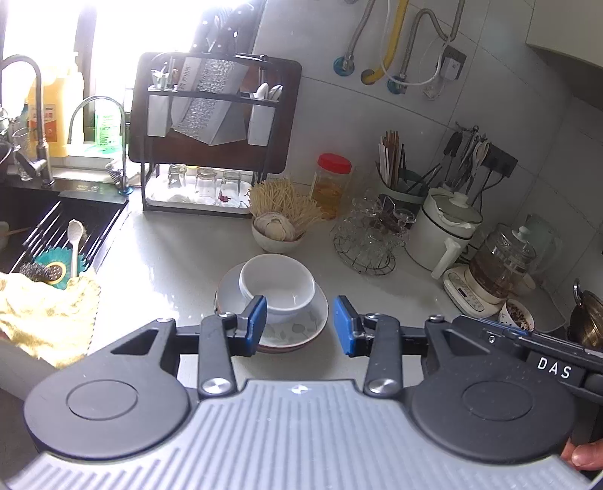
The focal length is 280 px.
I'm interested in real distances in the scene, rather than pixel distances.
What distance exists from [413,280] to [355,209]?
9.67 inches

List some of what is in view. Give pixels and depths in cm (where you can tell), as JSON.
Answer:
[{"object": "kettle", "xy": [497, 264], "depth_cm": 58.5}, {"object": "white bowl", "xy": [277, 283], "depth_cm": 49.0}, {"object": "white pot", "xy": [444, 226], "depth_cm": 65.4}, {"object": "dish rack", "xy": [210, 132], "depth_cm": 55.6}, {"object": "wire glass holder", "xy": [368, 238]}, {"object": "yellow cloth", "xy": [41, 309]}]

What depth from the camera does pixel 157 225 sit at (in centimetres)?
59.1

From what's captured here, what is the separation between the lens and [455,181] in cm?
78.2

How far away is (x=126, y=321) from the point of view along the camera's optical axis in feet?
1.253

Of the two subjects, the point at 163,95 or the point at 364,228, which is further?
the point at 364,228

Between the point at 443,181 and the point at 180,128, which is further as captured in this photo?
the point at 443,181

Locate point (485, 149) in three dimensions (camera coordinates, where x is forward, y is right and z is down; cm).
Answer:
(68.4, 55.0, -25.9)

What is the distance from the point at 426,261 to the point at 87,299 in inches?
31.29

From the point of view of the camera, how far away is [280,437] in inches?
1.73

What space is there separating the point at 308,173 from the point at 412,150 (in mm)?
335

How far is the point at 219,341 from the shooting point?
82 millimetres

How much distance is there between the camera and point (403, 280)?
0.669 m

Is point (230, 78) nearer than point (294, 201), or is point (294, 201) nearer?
point (230, 78)

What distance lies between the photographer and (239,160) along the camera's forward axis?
64.2cm

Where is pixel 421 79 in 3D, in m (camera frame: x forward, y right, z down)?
(0.660, 0.341, -0.445)

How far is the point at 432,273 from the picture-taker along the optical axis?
682 millimetres

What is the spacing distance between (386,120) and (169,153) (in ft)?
1.949
